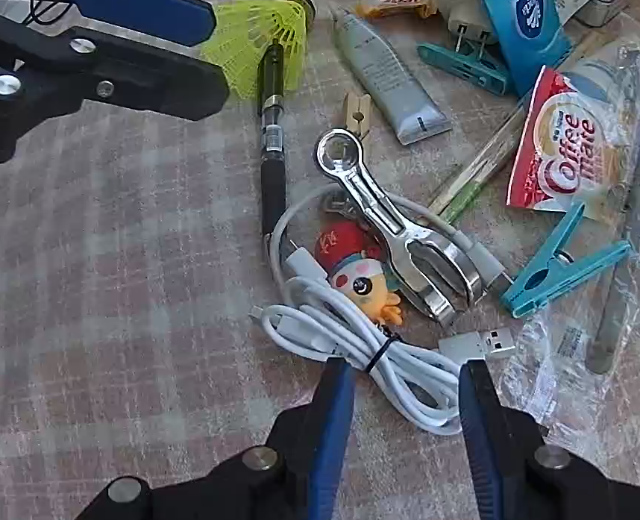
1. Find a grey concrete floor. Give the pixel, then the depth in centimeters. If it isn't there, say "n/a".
n/a
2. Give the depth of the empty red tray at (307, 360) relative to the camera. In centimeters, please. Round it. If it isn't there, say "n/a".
n/a
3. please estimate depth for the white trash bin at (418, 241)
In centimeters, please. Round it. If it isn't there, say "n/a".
n/a
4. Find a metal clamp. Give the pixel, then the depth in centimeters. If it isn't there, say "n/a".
(397, 233), 18 centimeters
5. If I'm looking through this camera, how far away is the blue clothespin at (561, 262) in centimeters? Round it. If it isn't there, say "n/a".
about 16 centimeters
